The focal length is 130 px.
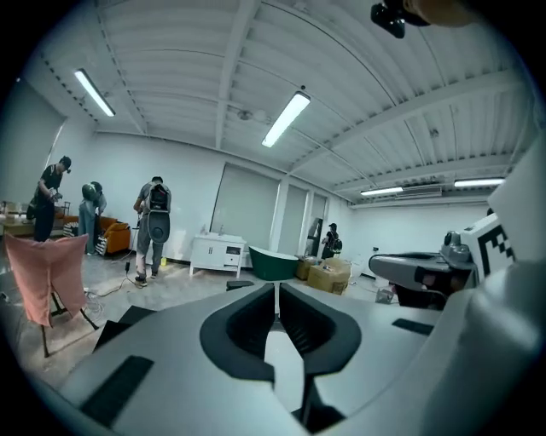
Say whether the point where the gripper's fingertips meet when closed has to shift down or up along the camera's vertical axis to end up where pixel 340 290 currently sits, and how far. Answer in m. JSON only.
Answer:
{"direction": "down", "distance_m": 1.380}

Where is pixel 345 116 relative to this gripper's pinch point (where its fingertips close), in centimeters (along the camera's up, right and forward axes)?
(156.5, 99.4, 130.6)

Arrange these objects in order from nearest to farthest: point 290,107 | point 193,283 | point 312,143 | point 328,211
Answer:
point 290,107, point 193,283, point 312,143, point 328,211

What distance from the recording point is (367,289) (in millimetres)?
2655

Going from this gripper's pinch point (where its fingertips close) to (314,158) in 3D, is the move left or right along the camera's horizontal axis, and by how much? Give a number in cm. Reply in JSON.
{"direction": "right", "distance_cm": 78.9}

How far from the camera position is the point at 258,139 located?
2.380 meters

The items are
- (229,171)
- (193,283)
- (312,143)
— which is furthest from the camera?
(229,171)

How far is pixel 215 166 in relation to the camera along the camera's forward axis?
2.784m

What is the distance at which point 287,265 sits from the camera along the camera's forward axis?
9.308 ft

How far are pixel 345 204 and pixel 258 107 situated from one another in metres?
4.368

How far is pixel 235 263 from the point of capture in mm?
2477

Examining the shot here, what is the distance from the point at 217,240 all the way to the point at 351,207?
4632 millimetres

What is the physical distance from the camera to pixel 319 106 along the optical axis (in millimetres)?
1384

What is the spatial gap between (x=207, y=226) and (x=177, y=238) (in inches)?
28.24

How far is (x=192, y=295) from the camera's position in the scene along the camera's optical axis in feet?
4.944

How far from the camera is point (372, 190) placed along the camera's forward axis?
9.769 ft

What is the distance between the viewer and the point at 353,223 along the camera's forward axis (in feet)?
15.125

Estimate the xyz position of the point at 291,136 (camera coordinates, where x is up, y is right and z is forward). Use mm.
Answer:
(1590, 300, 2163)

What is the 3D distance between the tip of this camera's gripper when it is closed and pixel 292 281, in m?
3.037

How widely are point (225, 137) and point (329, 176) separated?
288.4 centimetres

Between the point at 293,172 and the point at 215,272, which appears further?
the point at 293,172

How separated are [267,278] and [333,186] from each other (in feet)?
11.252

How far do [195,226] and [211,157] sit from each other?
1652mm

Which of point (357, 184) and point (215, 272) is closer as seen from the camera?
point (215, 272)

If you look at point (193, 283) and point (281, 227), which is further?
point (281, 227)

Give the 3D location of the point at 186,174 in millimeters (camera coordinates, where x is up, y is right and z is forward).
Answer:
(1065, -2019, 2494)

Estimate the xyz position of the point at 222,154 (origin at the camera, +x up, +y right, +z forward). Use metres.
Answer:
(1.633, -1.303, 2.828)
